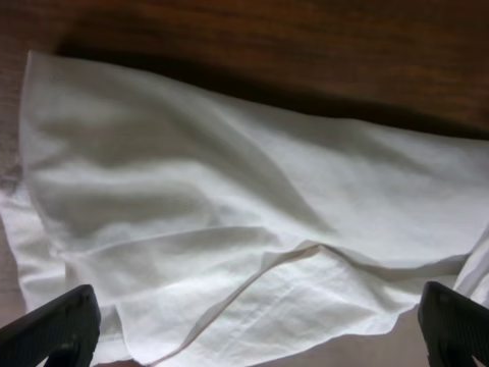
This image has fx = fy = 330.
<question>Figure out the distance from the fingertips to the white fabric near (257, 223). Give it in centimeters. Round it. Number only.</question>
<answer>7</answer>
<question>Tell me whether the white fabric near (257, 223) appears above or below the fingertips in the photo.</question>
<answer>above</answer>
